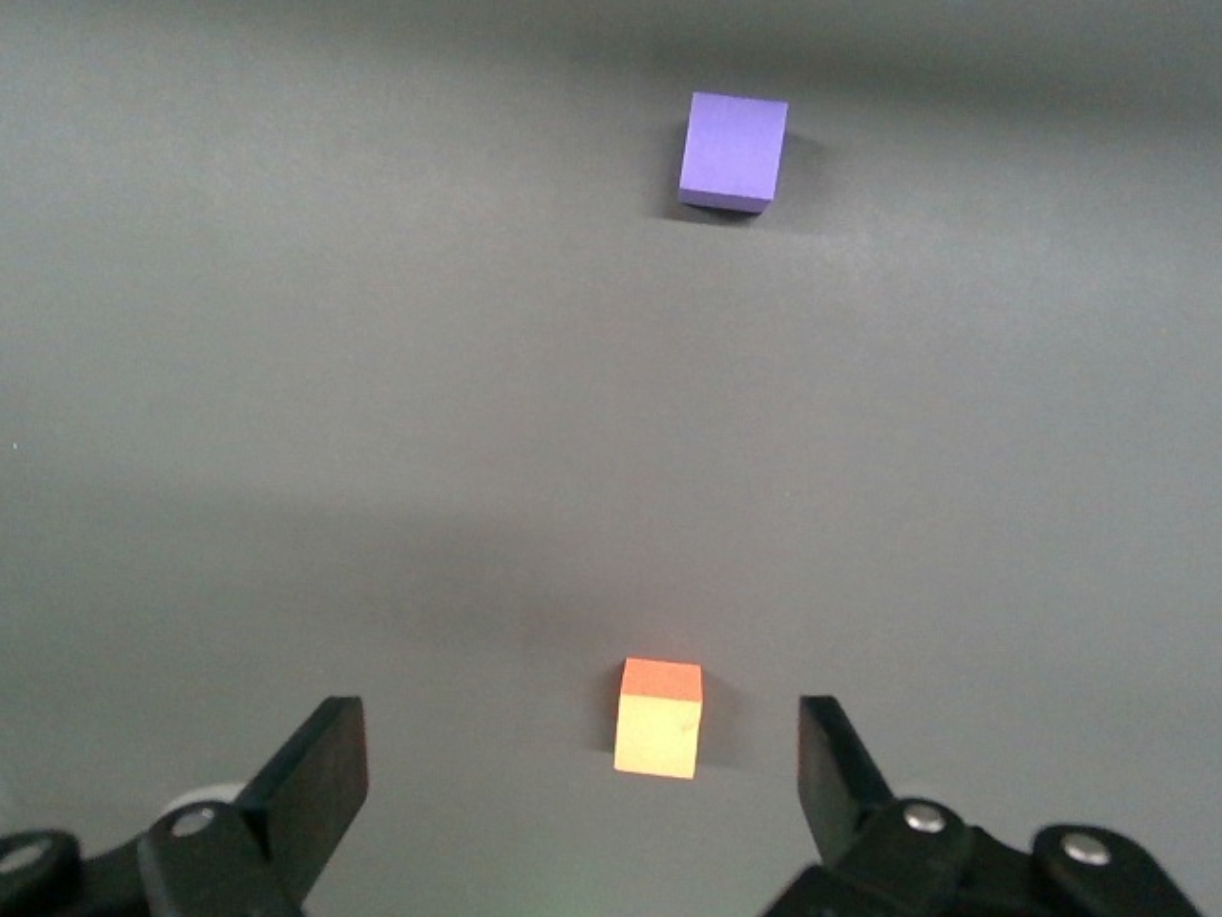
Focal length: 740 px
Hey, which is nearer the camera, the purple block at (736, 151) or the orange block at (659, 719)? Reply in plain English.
The purple block, by the look of it.
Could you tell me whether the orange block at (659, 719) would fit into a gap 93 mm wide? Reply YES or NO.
YES
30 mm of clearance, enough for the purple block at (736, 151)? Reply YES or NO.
NO
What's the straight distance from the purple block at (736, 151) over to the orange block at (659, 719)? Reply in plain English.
Approximately 400 mm.
